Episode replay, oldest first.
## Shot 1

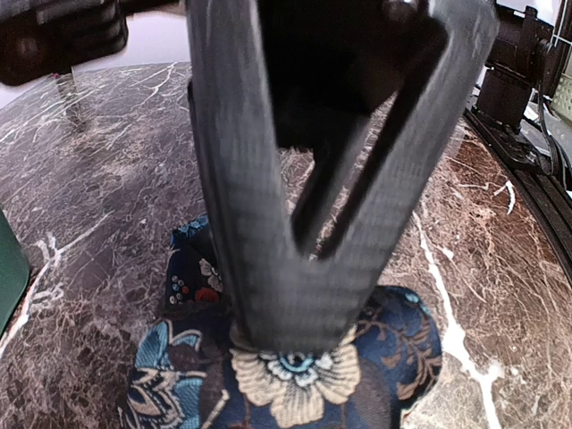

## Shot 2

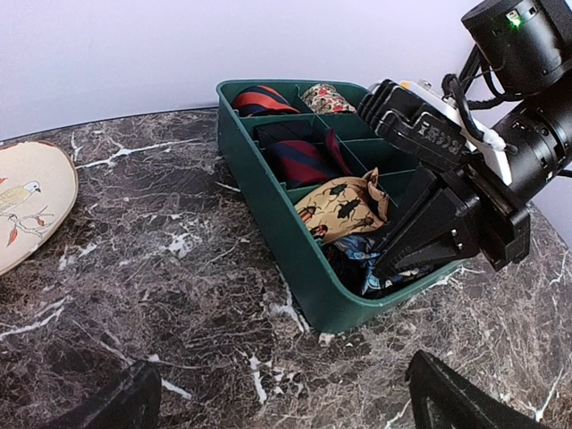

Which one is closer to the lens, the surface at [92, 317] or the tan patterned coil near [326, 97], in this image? The surface at [92, 317]
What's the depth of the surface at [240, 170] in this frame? 319 millimetres
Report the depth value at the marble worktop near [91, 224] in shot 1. 168 millimetres
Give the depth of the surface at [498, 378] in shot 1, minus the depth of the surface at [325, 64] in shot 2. -412 millimetres
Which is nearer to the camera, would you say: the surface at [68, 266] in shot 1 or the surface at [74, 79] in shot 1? The surface at [68, 266] in shot 1
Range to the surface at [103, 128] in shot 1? 264 millimetres
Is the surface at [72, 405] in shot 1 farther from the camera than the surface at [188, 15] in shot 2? No
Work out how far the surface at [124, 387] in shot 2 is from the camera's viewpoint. 70 millimetres
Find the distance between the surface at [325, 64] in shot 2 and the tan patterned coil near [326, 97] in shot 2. 180 millimetres
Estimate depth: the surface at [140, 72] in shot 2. 388 millimetres
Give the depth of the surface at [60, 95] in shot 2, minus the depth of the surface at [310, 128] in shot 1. 252 millimetres
